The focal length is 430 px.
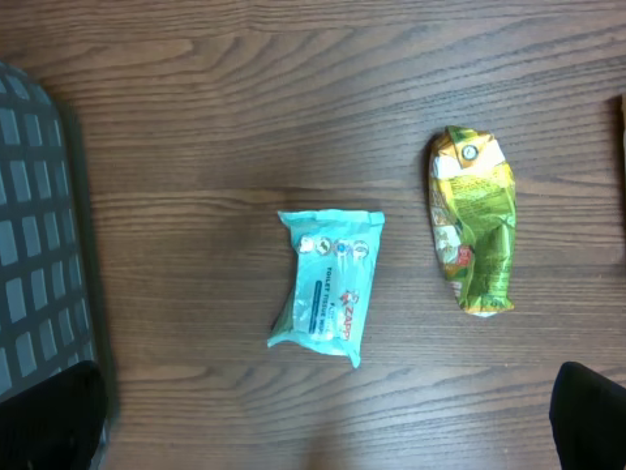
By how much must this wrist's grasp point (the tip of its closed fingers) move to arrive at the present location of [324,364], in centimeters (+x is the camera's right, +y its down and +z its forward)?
(0.9, 8.3, 28.8)

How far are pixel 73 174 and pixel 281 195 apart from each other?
0.178 meters

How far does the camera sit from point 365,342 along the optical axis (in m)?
0.375

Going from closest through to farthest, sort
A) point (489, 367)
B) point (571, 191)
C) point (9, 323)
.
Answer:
1. point (9, 323)
2. point (571, 191)
3. point (489, 367)

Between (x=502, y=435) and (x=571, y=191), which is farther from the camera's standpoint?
(x=502, y=435)

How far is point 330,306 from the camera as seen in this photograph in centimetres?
34.0

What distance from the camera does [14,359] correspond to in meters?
0.261

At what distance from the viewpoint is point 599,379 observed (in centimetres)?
7.9

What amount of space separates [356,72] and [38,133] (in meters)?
0.238

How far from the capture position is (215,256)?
37.6cm

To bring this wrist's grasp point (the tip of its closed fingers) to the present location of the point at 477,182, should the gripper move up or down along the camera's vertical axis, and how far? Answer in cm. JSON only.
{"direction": "up", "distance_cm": 7.1}

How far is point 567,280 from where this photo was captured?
0.346m

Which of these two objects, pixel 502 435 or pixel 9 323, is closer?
pixel 9 323

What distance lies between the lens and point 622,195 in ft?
1.083

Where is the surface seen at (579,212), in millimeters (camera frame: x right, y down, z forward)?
(216, -18, 336)

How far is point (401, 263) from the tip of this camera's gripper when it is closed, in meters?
0.274

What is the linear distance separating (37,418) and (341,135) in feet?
1.002

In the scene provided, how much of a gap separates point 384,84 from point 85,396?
0.311 m

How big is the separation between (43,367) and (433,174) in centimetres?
30.1

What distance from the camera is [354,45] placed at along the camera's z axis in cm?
33.3

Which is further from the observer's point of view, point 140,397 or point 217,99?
point 140,397

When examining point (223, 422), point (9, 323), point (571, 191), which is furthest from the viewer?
point (223, 422)

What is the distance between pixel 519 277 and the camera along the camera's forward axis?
0.351 metres

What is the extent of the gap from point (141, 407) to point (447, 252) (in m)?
0.323

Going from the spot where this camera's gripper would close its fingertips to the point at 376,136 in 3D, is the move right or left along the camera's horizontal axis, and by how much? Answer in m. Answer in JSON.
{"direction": "right", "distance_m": 0.051}

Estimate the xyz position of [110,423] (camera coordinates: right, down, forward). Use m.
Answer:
(-0.200, 0.187, 0.419)

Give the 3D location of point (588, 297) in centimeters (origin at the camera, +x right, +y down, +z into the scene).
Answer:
(23.1, 5.2, 34.7)
